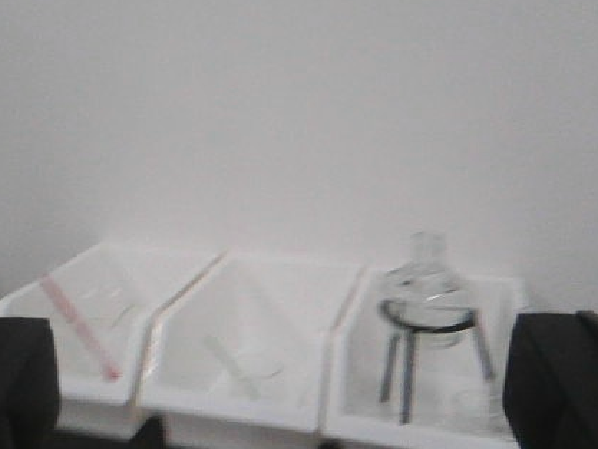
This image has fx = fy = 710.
pixel (542, 152) camera distance	689 mm
d(pixel (542, 152), pixel (585, 429))	639 mm
pixel (167, 124) vs pixel (562, 35) depth delta	120 mm
pixel (585, 429) distance to camera	89 mm
